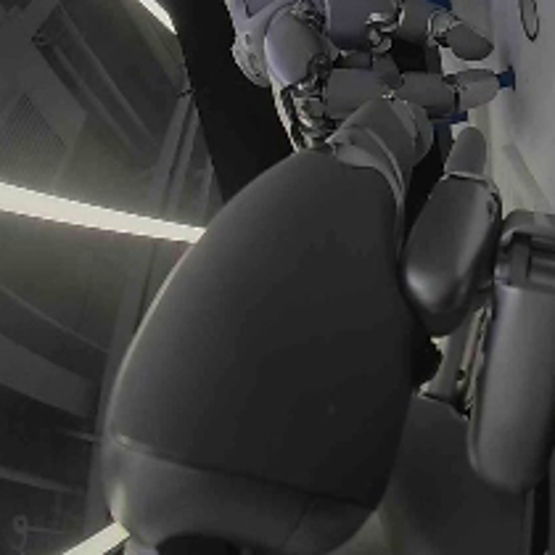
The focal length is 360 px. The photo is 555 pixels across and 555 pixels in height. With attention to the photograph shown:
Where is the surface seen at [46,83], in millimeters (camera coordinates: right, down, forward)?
(-1949, -1140, 2474)

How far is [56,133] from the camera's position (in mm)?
2615

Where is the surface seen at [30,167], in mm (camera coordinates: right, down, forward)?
(-1920, -563, 2404)

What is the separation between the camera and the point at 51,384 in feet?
7.657

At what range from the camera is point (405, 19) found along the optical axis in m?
0.185

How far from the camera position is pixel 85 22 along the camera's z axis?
8.988 ft

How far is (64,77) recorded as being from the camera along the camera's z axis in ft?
8.689

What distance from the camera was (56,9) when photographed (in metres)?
2.468

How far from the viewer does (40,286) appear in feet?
7.763

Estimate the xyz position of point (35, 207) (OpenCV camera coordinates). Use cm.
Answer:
(-121.0, -21.6, 159.2)

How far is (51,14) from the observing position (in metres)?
2.422

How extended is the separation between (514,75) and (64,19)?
353.2cm

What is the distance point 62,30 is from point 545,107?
138.74 inches

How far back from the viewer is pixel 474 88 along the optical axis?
150mm
